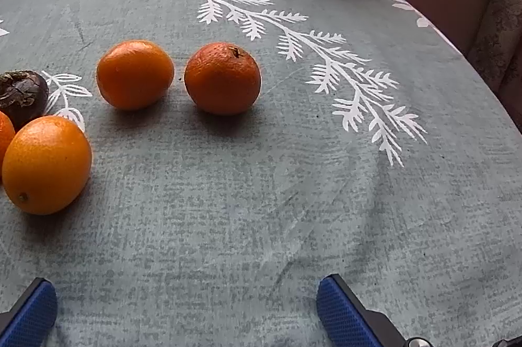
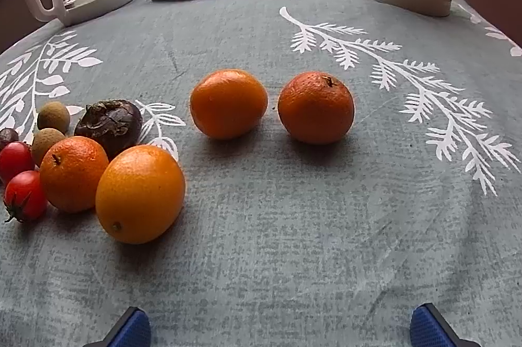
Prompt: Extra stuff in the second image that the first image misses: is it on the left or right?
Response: left

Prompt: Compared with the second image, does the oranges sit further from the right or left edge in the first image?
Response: right

